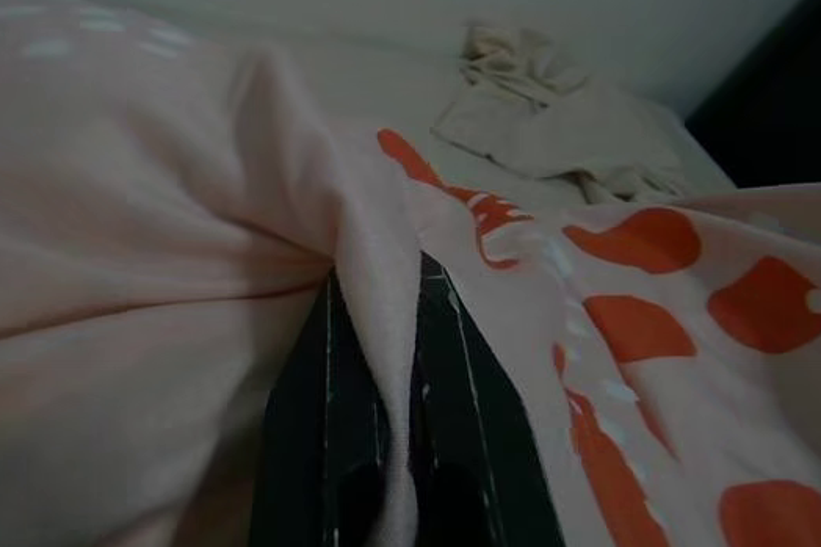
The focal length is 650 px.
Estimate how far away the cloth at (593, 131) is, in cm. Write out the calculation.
Actual span ≈ 35.4 cm
Opposite edges: (464, 75), (681, 170)
Span in the image = √((681 − 464)² + (170 − 75)²) = 237 px
Depth = focal length × actual span / span in the image = 650 × 35.4 / 237 = 97.1 cm
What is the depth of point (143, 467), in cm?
8.0
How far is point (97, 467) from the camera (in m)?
0.08
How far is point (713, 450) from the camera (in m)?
0.13
